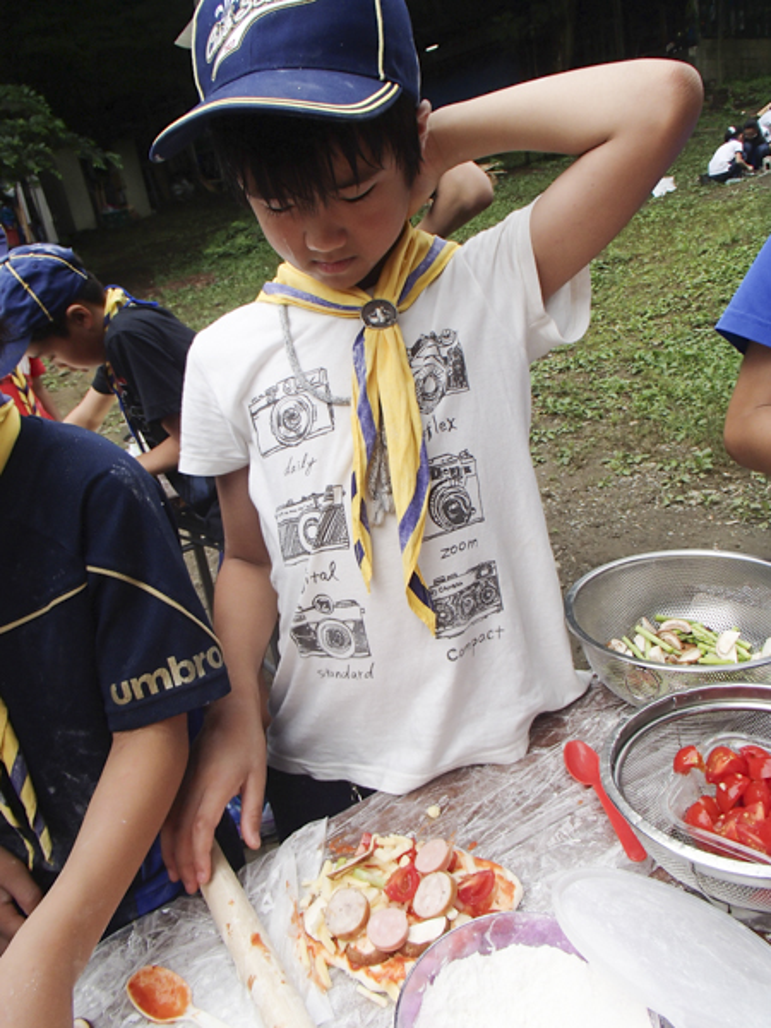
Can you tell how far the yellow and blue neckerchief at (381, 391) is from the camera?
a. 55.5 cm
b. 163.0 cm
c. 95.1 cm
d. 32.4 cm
c. 95.1 cm
